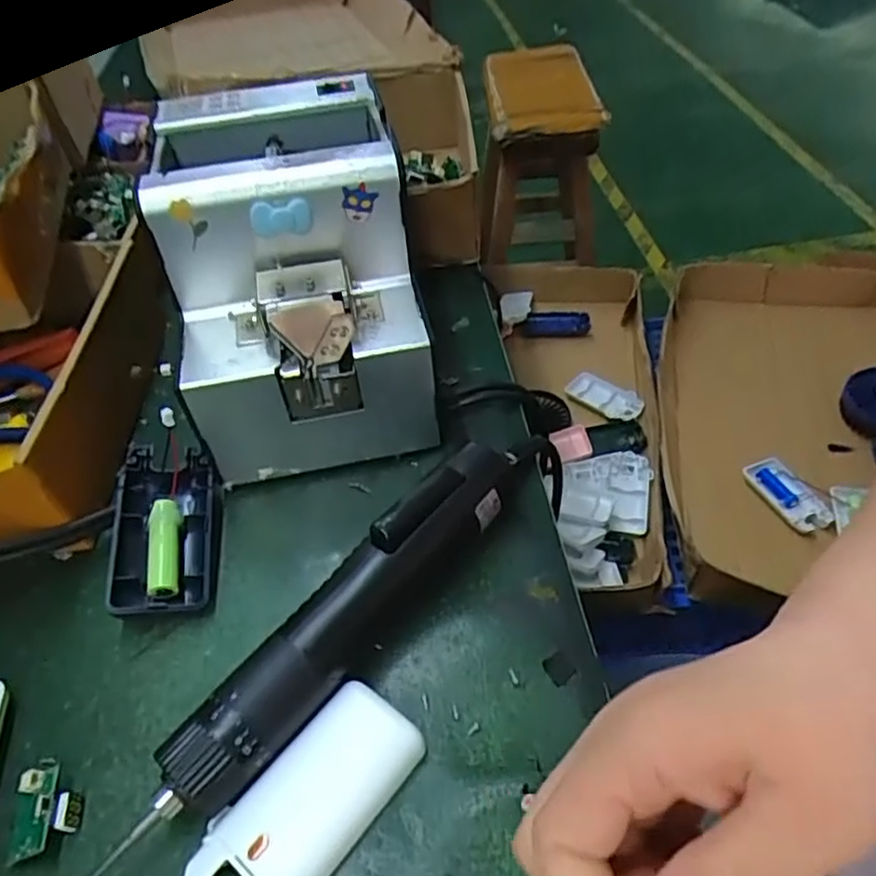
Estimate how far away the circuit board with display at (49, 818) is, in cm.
26.3
